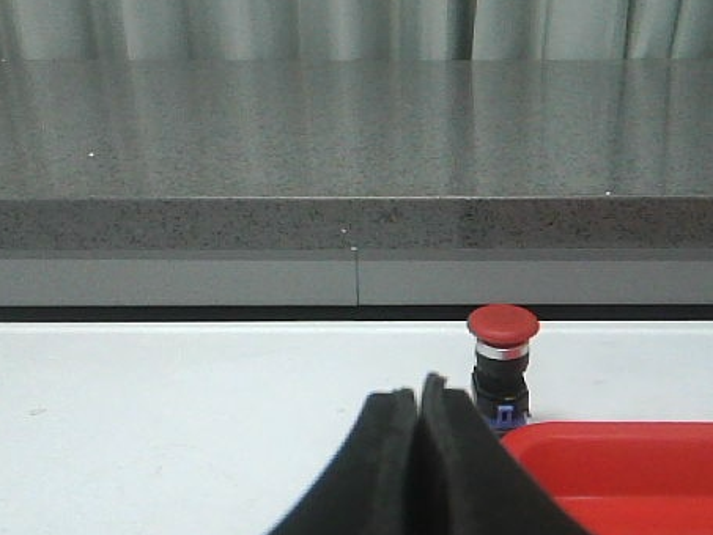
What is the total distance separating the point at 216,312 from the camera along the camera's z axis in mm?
601

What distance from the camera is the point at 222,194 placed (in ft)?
1.83

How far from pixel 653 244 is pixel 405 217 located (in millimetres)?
176

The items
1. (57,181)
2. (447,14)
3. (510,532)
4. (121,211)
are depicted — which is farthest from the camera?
(447,14)

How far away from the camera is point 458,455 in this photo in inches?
3.78

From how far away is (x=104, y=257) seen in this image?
580 mm

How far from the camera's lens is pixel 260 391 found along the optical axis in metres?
0.50

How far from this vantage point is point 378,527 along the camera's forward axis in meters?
0.08

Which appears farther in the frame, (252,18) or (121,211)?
(252,18)

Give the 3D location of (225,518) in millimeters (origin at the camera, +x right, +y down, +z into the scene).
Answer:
(-64, 125, 393)

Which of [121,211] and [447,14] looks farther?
[447,14]

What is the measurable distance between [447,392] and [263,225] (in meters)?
0.45

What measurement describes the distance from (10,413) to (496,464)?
1.517 ft

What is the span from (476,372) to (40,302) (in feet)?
1.17

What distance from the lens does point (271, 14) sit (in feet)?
3.74

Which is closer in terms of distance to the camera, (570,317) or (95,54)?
(570,317)

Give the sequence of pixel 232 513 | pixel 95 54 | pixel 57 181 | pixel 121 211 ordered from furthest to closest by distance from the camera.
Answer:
1. pixel 95 54
2. pixel 57 181
3. pixel 121 211
4. pixel 232 513

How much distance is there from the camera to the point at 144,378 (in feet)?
1.71

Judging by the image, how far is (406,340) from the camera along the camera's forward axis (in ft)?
1.80

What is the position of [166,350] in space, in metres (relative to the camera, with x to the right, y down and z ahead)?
(-0.132, 0.058, 0.554)

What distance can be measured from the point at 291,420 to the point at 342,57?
77.2 cm

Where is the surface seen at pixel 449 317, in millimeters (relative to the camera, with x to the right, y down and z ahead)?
(71, 38, 582)

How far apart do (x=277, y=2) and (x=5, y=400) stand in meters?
0.80
